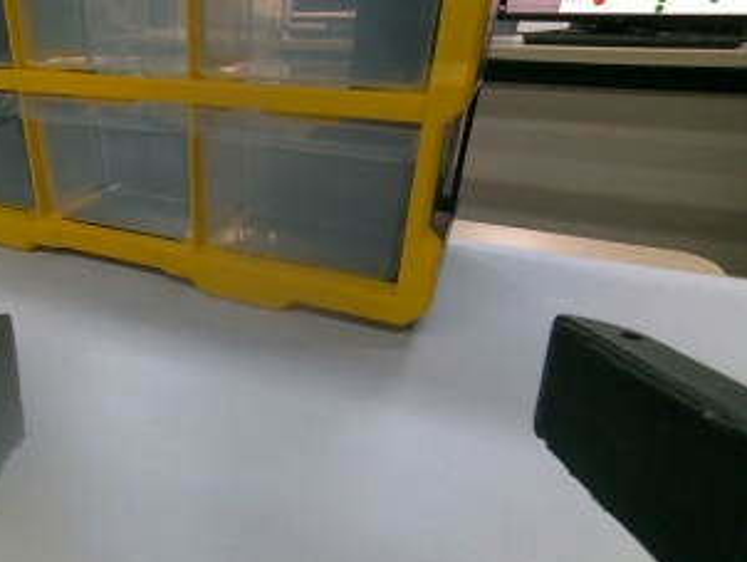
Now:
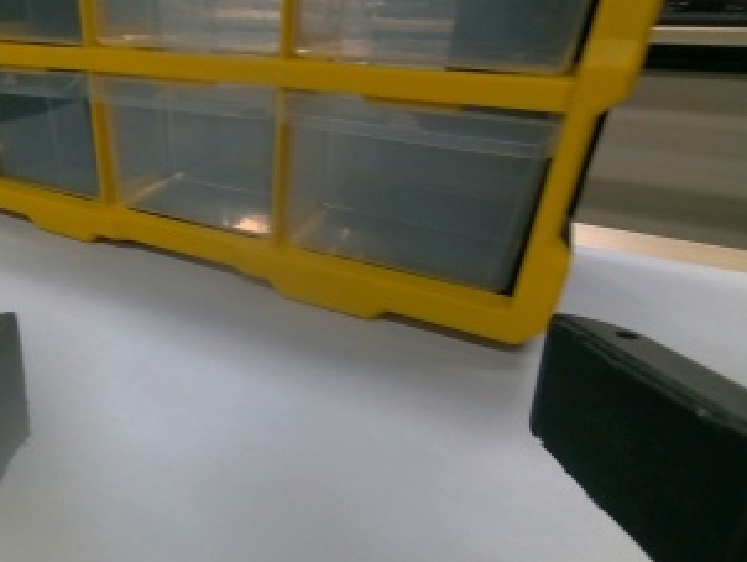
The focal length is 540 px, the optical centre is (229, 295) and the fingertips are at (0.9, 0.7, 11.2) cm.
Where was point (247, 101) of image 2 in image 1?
[162, 117]
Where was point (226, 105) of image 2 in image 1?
[144, 120]
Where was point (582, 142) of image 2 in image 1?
[437, 147]
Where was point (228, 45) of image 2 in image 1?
[145, 67]
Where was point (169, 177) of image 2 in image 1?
[103, 189]
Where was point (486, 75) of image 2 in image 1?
[359, 91]
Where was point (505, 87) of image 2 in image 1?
[374, 102]
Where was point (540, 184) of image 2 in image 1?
[409, 184]
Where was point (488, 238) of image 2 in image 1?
[374, 234]
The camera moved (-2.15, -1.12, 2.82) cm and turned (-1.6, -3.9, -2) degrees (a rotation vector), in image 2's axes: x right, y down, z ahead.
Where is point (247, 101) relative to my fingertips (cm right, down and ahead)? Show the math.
Match in image 1: (162, 117)
Lens distortion: small
Corrected for the turn = (162, 117) rotated by (1.6, 3.9, 2) degrees = (205, 100)
Parallax in x = 205 - 247 = -42 px
Pixels from centre = 205 - 229 = -24 px
Depth = (focal length * move right - pixels from centre * move ahead) / parallax = (540 * (-2.15) - (-24) * 2.82) / (-42) = (-1161 - (-67.68)) / (-42) = -1093.32 / (-42) = 26.0 cm
Right of the camera = (x - centre x) * depth / focal length = (247 - 229) * 26.0 / 540 = 0.9 cm
Down from the camera = (y - centre y) * depth / focal length = (101 - 295) * 26.0 / 540 = -9.3 cm
Offset = (right, down, depth) - fingertips = (0.9, -9.3, 26.0) - (0.9, 0.7, 11.2) = (0.0, -10.0, 14.8) cm
Is that point where the fingertips would close? no
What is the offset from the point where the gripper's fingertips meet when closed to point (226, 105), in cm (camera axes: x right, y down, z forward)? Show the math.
Match in image 1: (144, 120)
Lens distortion: small
Corrected for the turn = (144, 120) rotated by (1.6, 3.9, 2) degrees = (187, 102)
Parallax in x = 187 - 226 = -39 px
Pixels from centre = 187 - 229 = -42 px
Depth = (focal length * move right - pixels from centre * move ahead) / parallax = (540 * (-2.15) - (-42) * 2.82) / (-39) = (-1161 - (-118.44)) / (-39) = -1042.56 / (-39) = 26.7 cm
Right of the camera = (x - centre x) * depth / focal length = (226 - 229) * 26.7 / 540 = -0.1 cm
Down from the camera = (y - centre y) * depth / focal length = (105 - 295) * 26.7 / 540 = -9.4 cm
Offset = (right, down, depth) - fingertips = (-0.1, -9.4, 26.7) - (0.9, 0.7, 11.2) = (-1.0, -10.1, 15.5) cm
Is that point where the fingertips would close? no
